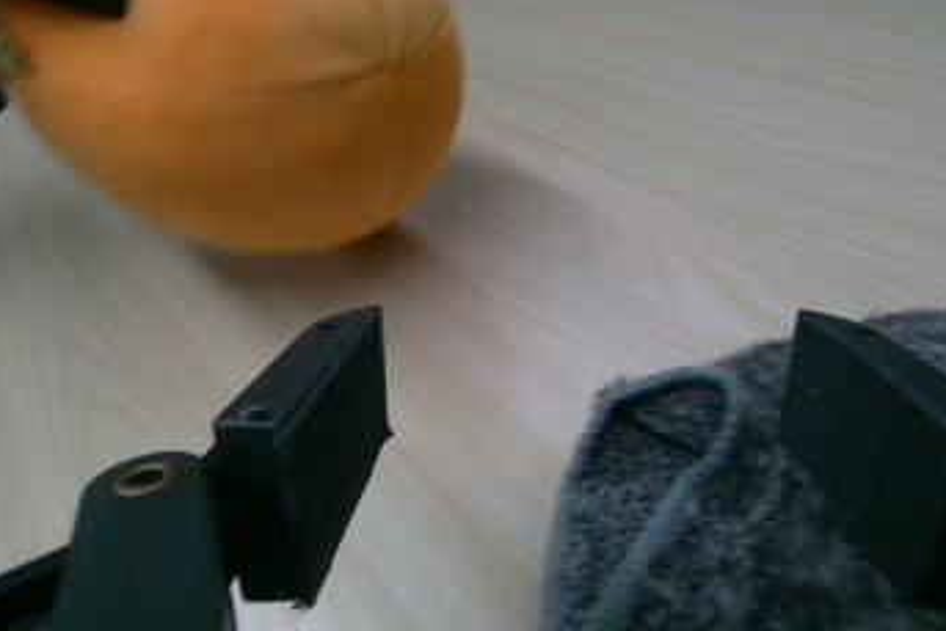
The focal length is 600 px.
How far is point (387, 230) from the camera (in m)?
0.263
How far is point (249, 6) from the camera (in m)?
0.160
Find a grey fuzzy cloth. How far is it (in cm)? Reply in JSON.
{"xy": [699, 544], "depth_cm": 12.9}
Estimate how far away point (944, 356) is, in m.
0.139
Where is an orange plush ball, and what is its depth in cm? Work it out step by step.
Location: (252, 106)
Edge pixels: (26, 111), (459, 111)
Apparent size = 459 − 26 = 433 px
Physical size ≈ 13.1 cm
Distance from the camera = focal length × physical size / apparent size = 600 × 13.1 / 433 = 18.2 cm
